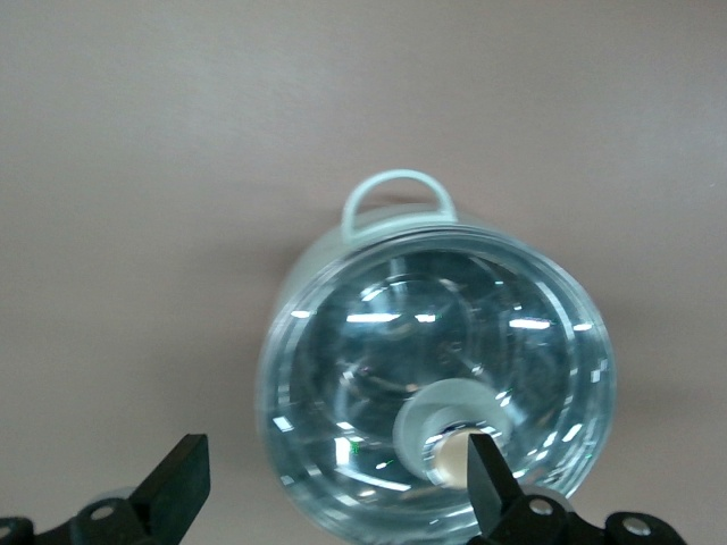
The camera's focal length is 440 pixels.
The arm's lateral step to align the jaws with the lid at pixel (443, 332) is 0.079 m right.
